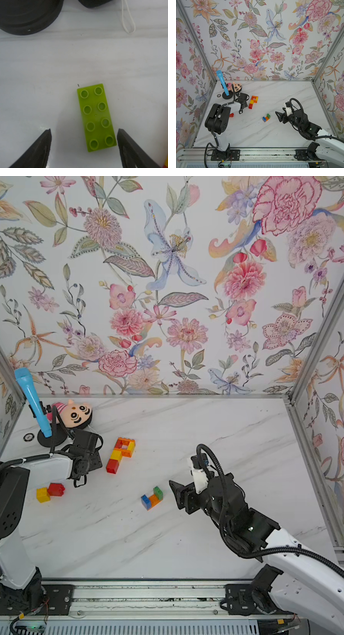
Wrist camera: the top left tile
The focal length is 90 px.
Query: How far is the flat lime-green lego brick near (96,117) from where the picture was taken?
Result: Maybe 0.103 m.
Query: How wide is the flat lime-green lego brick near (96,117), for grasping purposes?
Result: That'd be about 0.031 m.
